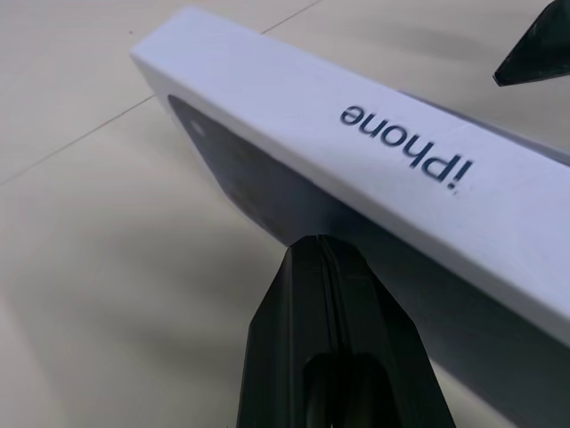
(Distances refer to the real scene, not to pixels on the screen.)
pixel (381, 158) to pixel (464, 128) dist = 2.1 centimetres.
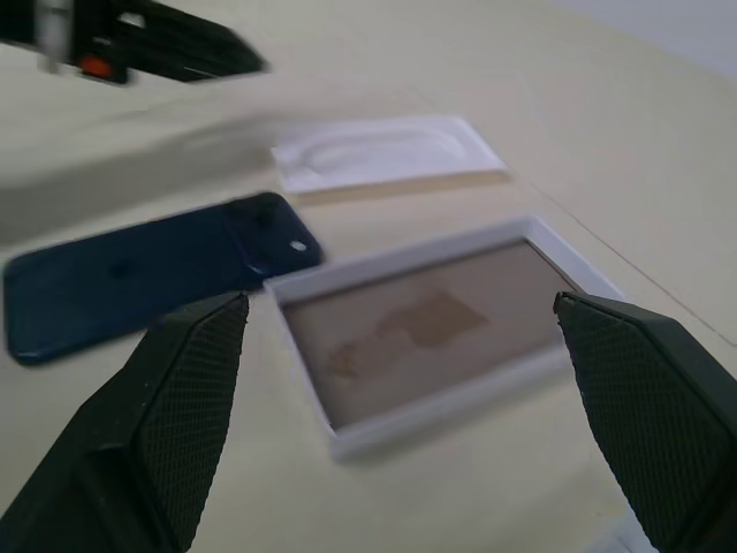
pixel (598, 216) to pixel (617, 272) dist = 5.0 centimetres.
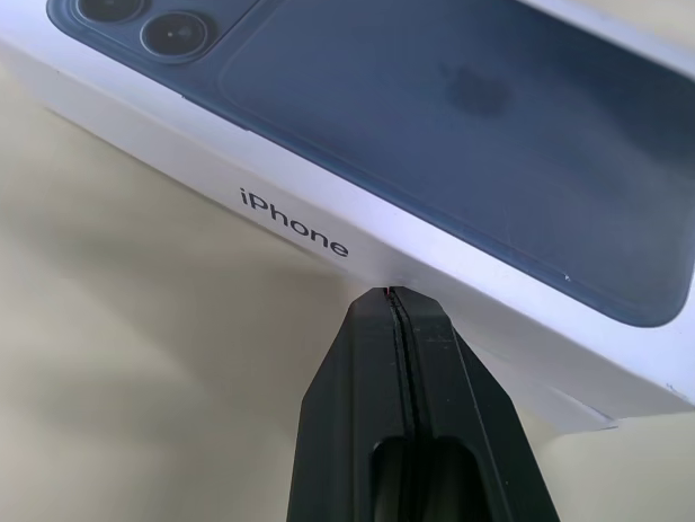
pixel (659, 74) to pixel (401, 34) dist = 6.8 centimetres.
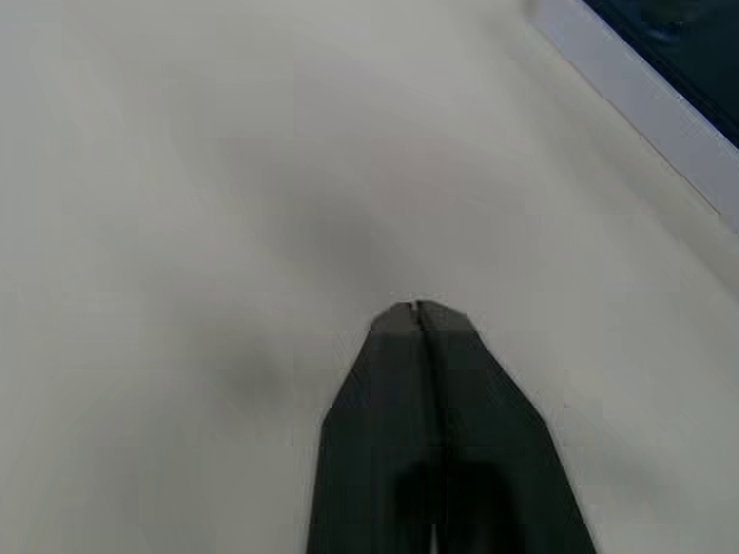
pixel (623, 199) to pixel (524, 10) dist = 7.9 centimetres.
